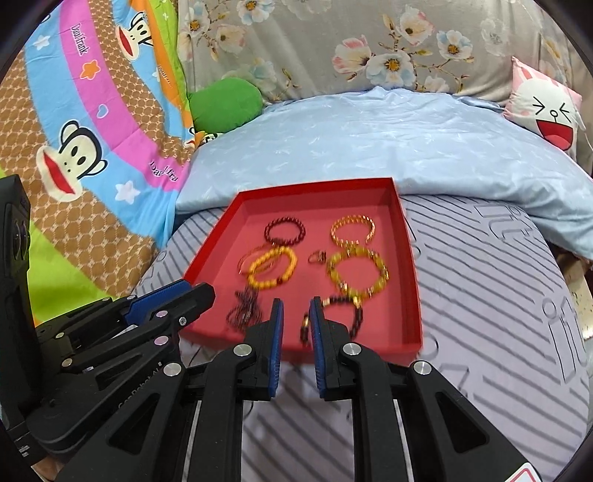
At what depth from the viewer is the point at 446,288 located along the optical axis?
0.203 metres

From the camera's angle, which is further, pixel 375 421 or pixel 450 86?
pixel 450 86

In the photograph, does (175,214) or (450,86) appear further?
(450,86)

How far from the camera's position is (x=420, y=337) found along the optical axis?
0.133 m

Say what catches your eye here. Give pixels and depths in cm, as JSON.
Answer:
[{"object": "tray", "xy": [411, 260], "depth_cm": 18.7}]

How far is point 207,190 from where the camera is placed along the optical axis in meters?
0.424

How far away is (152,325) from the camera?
8.7 centimetres

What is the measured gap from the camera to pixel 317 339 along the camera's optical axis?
0.287 feet

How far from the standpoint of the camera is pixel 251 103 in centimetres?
86.0

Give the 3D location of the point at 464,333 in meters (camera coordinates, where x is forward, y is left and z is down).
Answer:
(0.163, -0.156, 0.078)

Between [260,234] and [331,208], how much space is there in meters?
0.113

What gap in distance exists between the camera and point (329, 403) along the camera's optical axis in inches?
6.23

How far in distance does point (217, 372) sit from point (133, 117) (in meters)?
0.714

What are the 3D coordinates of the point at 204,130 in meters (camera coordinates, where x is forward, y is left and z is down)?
(0.802, 0.384, -0.494)

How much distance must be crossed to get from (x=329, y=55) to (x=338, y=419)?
112.5 centimetres

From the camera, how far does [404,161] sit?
343 millimetres

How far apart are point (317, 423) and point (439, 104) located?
0.981 m

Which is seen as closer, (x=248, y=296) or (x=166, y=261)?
(x=248, y=296)
